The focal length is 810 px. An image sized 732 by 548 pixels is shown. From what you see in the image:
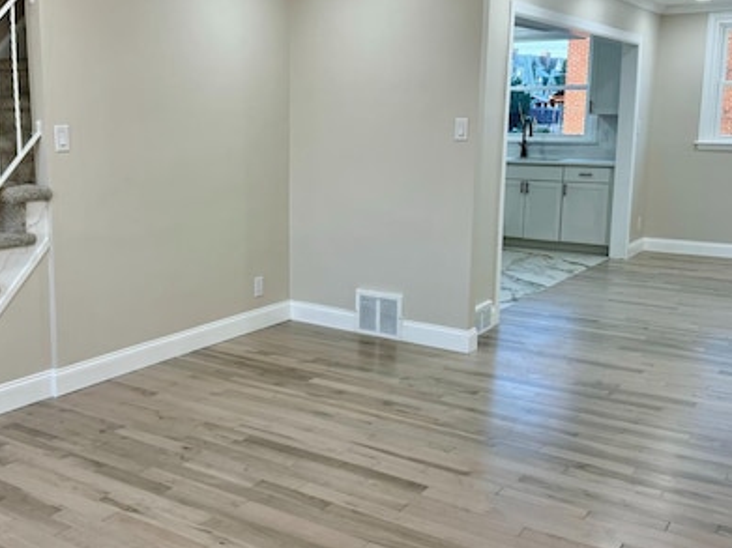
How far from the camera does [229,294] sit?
4977mm

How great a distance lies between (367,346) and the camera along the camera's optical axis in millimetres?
4964

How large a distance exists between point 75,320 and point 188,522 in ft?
5.16

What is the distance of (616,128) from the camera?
820 cm

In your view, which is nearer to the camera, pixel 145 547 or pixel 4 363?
pixel 145 547

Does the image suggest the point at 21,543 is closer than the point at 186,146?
Yes

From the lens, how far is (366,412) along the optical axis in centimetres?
389

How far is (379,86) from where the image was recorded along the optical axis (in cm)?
492

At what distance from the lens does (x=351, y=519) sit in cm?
286

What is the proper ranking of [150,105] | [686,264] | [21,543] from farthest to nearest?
[686,264], [150,105], [21,543]

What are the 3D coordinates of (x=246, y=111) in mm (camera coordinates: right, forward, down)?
(-736, 4905, -998)

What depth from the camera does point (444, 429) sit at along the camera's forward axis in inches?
146

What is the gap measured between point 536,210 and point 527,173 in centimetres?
40

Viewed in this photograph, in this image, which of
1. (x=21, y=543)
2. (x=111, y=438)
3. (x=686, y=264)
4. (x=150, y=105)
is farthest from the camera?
(x=686, y=264)

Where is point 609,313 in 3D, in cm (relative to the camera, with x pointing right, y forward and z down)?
(172, 598, 28)

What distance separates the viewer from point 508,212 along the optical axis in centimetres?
884

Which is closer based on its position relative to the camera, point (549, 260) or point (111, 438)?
point (111, 438)

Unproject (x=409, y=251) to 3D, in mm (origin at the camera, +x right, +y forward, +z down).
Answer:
(256, 5002, -139)

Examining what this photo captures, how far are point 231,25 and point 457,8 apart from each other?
131 centimetres

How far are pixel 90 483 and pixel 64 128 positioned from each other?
170cm

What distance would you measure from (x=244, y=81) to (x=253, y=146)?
41 centimetres

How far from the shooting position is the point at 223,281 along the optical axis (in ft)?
16.1

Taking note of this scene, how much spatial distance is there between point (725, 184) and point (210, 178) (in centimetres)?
561
